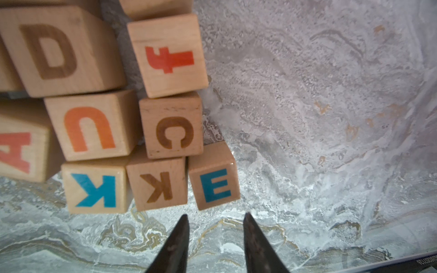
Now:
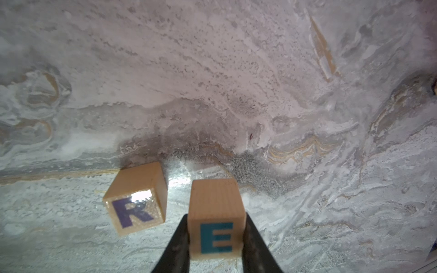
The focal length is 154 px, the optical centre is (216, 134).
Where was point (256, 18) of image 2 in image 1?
out of view
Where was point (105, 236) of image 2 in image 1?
out of view
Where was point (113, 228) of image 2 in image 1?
out of view
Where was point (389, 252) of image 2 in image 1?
out of view
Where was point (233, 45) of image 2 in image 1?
out of view
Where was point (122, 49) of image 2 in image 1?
out of view
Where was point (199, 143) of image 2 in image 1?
out of view
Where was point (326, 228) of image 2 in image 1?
out of view
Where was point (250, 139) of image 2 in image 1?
out of view
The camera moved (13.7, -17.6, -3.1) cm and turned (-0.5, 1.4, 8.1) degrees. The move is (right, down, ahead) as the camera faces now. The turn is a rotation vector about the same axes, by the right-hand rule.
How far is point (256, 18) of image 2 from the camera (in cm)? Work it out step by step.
Same point in image 1: out of view, so can't triangulate
Estimated depth ≈ 10.6 cm
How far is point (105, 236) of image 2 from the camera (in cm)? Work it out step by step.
Same point in image 1: out of view, so can't triangulate
Estimated depth ≈ 12.8 cm
